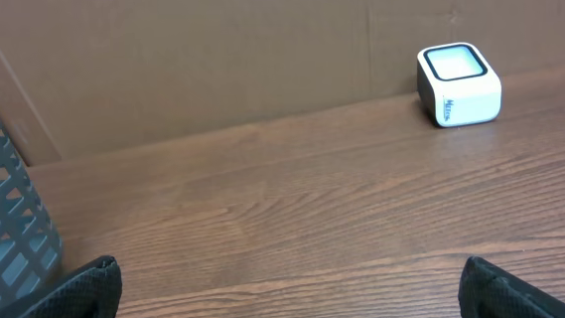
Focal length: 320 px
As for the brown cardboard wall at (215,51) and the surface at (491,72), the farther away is the brown cardboard wall at (215,51).
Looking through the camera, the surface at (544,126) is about 43 centimeters away.
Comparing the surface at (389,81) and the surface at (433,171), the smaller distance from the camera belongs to the surface at (433,171).
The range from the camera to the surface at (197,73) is 60 centimeters.
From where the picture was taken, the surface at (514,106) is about 49 centimeters away.
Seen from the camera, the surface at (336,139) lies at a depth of 51 centimeters.
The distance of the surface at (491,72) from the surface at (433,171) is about 19 centimeters.
